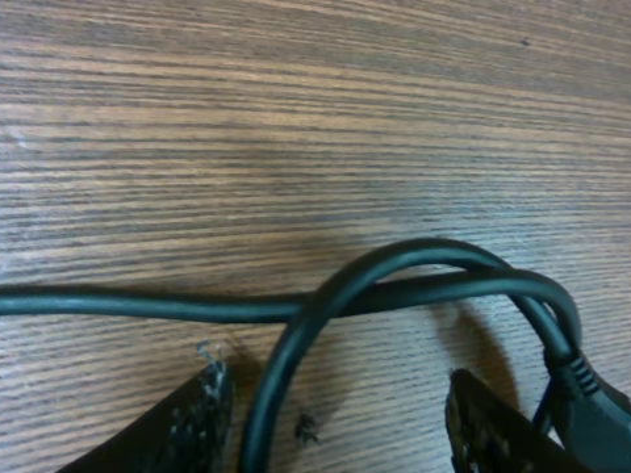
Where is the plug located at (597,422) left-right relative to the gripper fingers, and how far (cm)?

Right: 6.6cm

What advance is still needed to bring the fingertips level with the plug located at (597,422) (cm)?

Around 0.7cm

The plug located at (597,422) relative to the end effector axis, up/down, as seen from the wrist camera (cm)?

Down: 1.9cm

